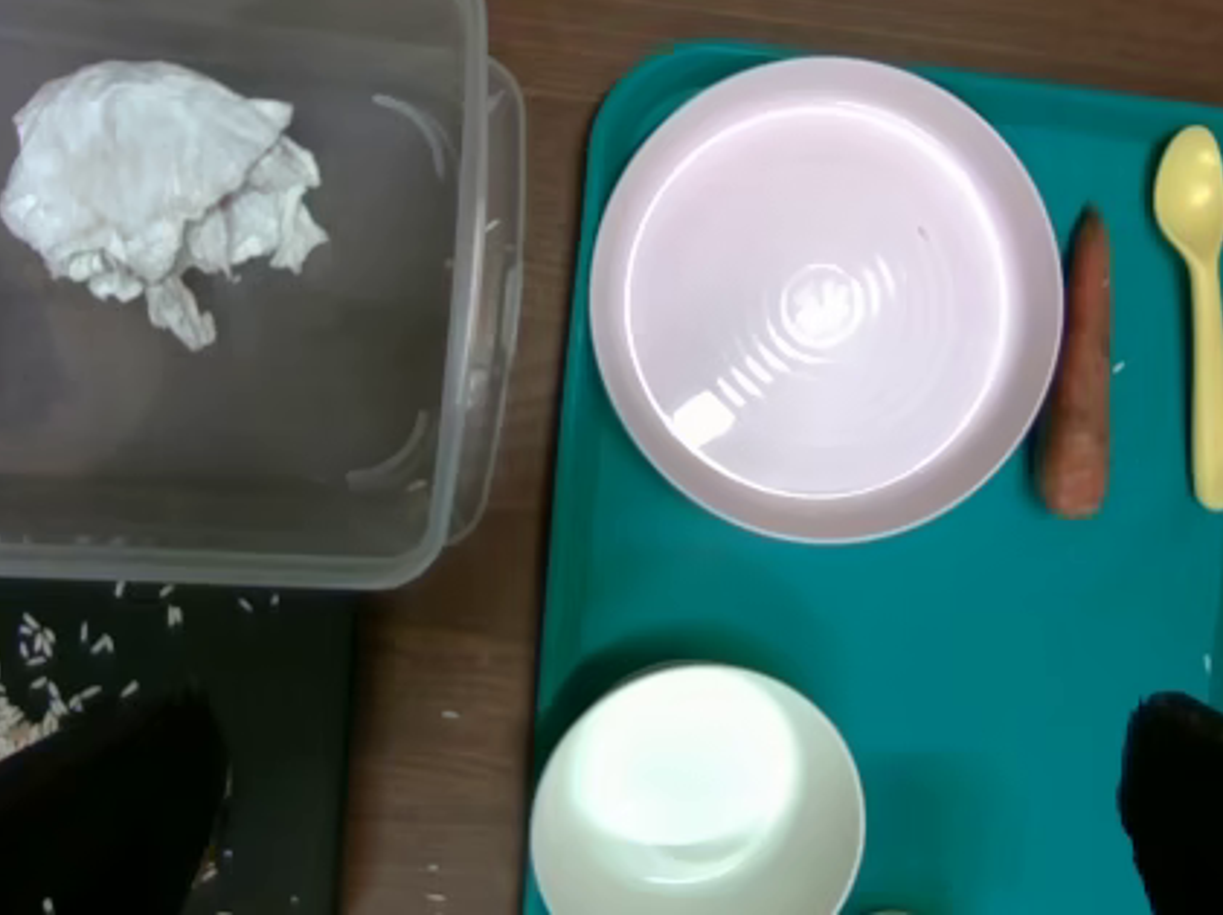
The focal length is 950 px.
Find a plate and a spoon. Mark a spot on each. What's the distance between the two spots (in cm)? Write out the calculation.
Plate: at (826, 265), depth ~ 38.1 cm
Spoon: at (1186, 190), depth ~ 38.7 cm
Offset across the image ~ 15.4 cm
Depth offset = 38.7 - 38.1 = 0.6 cm
Distance = sqrt(offset across the image**2 + depth offset**2) = sqrt(15.4**2 + 0.6**2) = 15.4 cm
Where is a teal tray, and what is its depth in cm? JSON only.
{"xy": [980, 634], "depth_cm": 39.2}
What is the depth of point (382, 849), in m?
0.37
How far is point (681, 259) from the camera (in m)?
0.37
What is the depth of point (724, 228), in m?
0.38
